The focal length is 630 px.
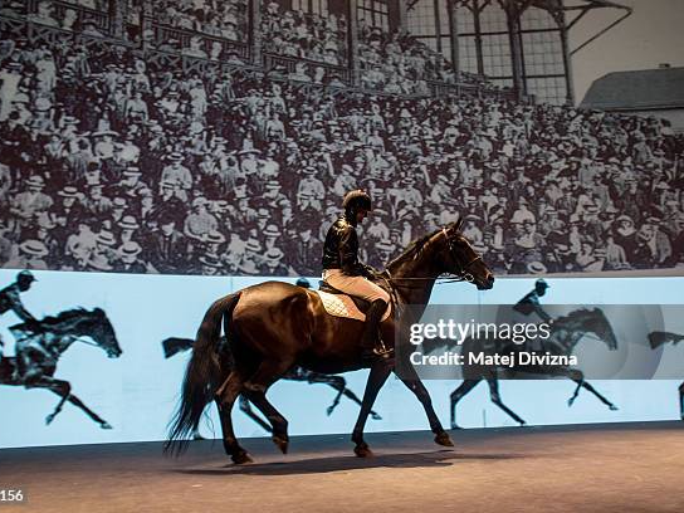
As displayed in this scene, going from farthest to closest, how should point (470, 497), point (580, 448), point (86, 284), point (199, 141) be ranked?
point (199, 141) > point (86, 284) > point (580, 448) > point (470, 497)

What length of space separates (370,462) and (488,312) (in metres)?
3.62

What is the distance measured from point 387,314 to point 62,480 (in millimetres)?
2853

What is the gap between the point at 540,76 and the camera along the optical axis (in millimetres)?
9344

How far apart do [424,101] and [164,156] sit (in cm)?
377

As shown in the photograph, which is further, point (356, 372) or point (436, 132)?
point (436, 132)

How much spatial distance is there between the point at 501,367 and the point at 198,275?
3.97m

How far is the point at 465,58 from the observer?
9.27m

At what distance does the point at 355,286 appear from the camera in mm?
5470

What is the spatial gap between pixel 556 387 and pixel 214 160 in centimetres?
529

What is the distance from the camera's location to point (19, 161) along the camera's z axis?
277 inches

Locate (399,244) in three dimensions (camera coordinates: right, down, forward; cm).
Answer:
(78, -16, 861)

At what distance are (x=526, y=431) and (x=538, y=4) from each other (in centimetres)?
620

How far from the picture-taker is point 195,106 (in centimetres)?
807

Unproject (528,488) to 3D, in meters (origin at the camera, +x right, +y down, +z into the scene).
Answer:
(1.09, 1.36, 3.72)

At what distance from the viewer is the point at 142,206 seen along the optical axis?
7.51 m

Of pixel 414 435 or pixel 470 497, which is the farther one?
pixel 414 435

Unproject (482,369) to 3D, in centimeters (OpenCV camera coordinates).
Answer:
(176, 141, 797)

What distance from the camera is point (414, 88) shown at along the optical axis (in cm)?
912

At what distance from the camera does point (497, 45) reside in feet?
30.7

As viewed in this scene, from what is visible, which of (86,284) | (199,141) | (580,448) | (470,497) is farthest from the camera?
(199,141)

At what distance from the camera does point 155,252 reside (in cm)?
744

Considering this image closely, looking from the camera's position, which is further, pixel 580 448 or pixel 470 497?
pixel 580 448
